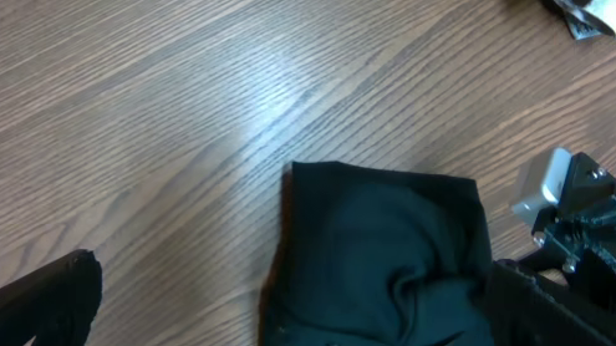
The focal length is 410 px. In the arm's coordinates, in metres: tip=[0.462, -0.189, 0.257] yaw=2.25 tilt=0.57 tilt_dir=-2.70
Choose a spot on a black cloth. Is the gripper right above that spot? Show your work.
Black cloth: pixel (378, 284)
Spot straight below the gripper: (249, 198)
Gap right in the image ~ 0.090 m
Gap up in the image ~ -0.056 m
Image right, in the arm's axes = (cos(yaw), sin(yaw)) = (cos(2.25), sin(2.25)) = (-0.628, 0.778)
Image up, in the arm's axes = (-sin(yaw), cos(yaw)) = (-0.778, -0.628)
Move = gap right * image right + gap up * image up = 0.090 * (-0.628, 0.778) + (-0.056) * (-0.778, -0.628) = (-0.013, 0.105) m
Goal = tip + move = (0.462, -0.189) + (-0.013, 0.105) = (0.449, -0.084) m
Distance to move = sqrt((-0.013)**2 + 0.105**2) = 0.106 m
Lined up (within 0.02 m)? 0.106 >= 0.02, so no
